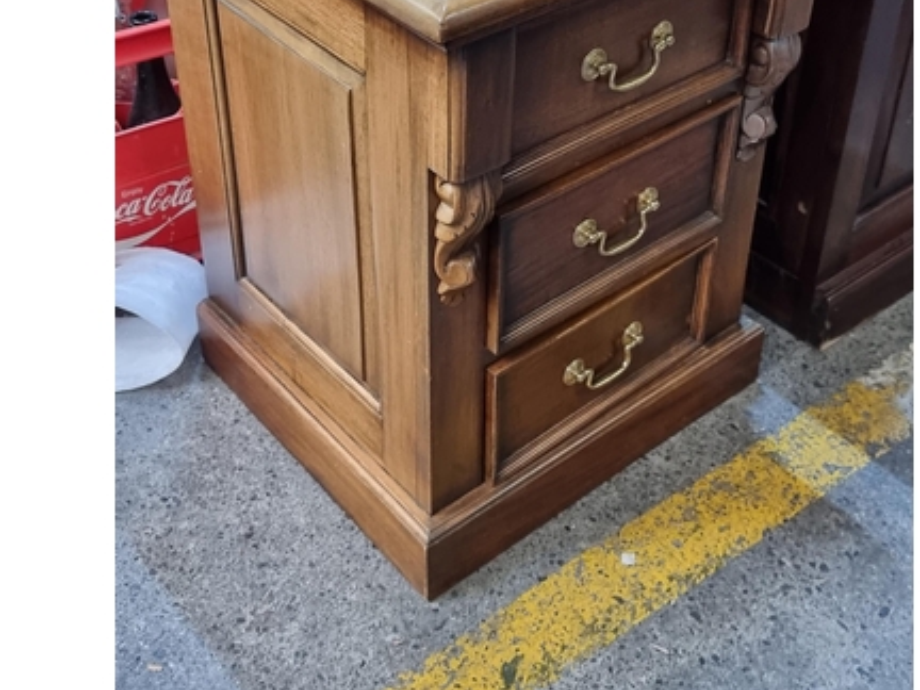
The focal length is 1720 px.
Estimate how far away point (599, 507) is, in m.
1.50
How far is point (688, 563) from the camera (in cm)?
145.5
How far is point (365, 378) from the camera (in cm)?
140.9
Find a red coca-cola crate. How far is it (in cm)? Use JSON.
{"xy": [150, 143], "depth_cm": 166.1}
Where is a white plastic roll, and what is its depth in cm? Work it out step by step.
Pixel: (154, 314)
Edges: (139, 388), (167, 250)
Size in the image = sqrt((167 - 139)^2 + (388 - 250)^2) = 141 px
True size: about 13.5 cm
Distance from the camera = focal length * true size / size in the image = 1720 * 13.5 / 141 = 164.7 cm
